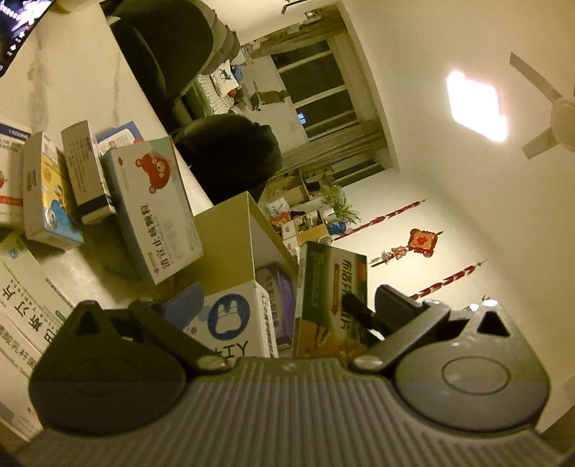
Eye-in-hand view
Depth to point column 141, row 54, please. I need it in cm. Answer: 83.4 cm
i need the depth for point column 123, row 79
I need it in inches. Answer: 13.3 in
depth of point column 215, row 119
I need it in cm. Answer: 87.4 cm
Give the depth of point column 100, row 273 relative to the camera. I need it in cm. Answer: 20.7 cm
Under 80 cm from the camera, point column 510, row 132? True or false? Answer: false
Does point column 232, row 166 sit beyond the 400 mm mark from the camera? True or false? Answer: true
